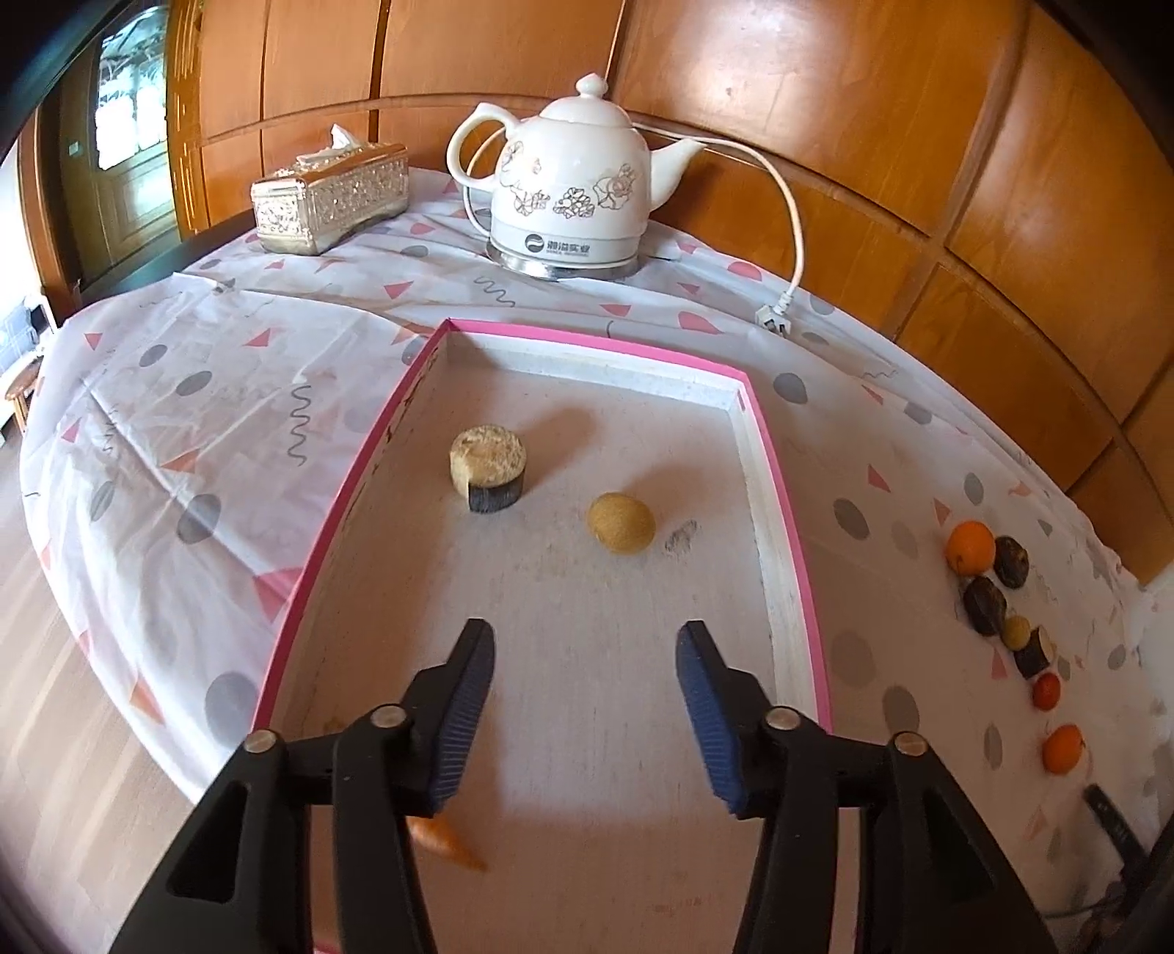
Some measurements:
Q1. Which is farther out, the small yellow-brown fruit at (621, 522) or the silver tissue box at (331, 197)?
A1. the silver tissue box

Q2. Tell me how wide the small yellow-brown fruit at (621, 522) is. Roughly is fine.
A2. 25mm

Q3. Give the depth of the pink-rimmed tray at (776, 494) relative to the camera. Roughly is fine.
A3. 196mm

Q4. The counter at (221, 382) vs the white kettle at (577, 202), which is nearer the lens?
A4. the counter

